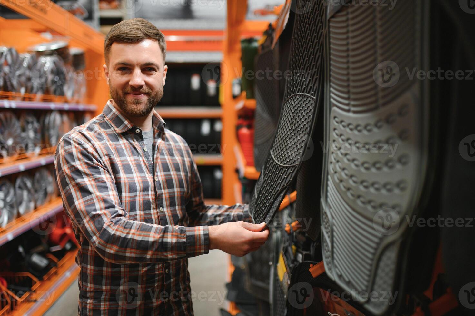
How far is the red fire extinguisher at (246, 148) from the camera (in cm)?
220.7
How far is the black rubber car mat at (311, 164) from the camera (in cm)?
84.8
